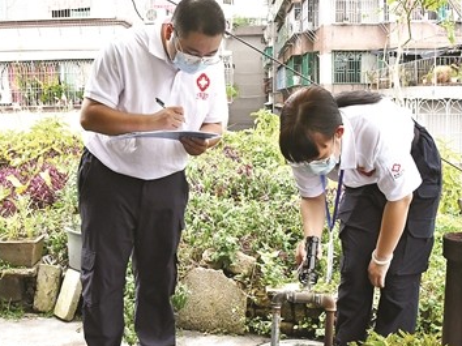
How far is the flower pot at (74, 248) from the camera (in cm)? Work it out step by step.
Endpoints: (72, 228), (76, 270)
Actual size: about 31.1 cm
Size in the image = sqrt((76 - 72)^2 + (270 - 228)^2) = 42 px
Focal length: about 590 px
Depth = focal length * actual size / size in the image = 590 * 31.1 / 42 = 436.9 cm
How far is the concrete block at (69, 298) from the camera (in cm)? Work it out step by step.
Endpoints: (77, 271), (61, 320)
Actual size: about 35.3 cm
Size in the image = sqrt((77 - 61)^2 + (320 - 271)^2) = 52 px
Depth = focal length * actual size / size in the image = 590 * 35.3 / 52 = 400.5 cm
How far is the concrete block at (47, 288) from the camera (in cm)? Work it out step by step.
Endpoints: (50, 264), (43, 313)
Actual size: about 34.7 cm
Size in the image = sqrt((50 - 43)^2 + (313 - 264)^2) = 49 px
Depth = focal length * actual size / size in the image = 590 * 34.7 / 49 = 417.8 cm
